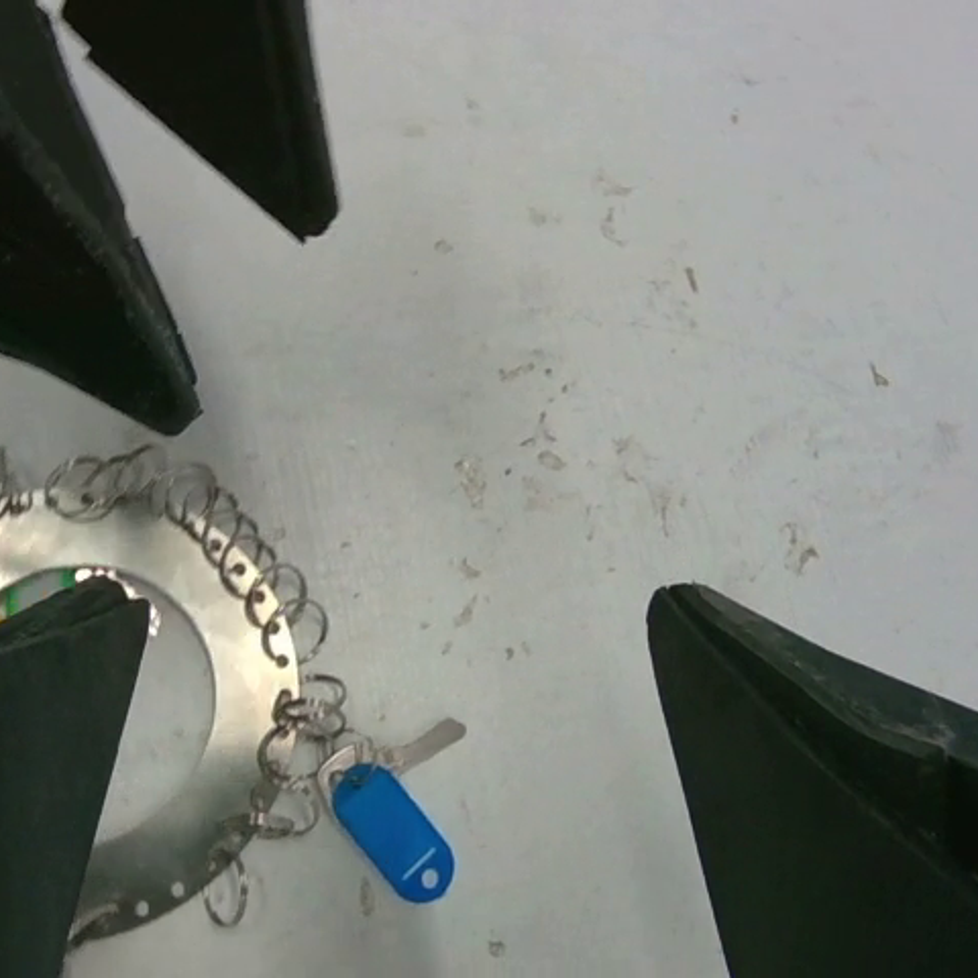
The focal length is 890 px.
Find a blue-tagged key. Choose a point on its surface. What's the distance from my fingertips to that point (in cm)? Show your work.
Where the fingertips would meet: at (393, 596), depth ≈ 14.9 cm
Blue-tagged key: at (377, 813), depth ≈ 27.9 cm
Ahead = object depth - fingertip depth = 27.9 - 14.9 = 13.0 cm
Right of the fingertips ≈ -0.8 cm
Down from the fingertips ≈ 8.5 cm
Total distance = √(ahead² + right² + down²) = √(13.0² + (-0.8)² + 8.5²) = 15.6 cm
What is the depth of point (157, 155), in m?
0.352
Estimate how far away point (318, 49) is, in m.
0.385
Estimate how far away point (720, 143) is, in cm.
41.1
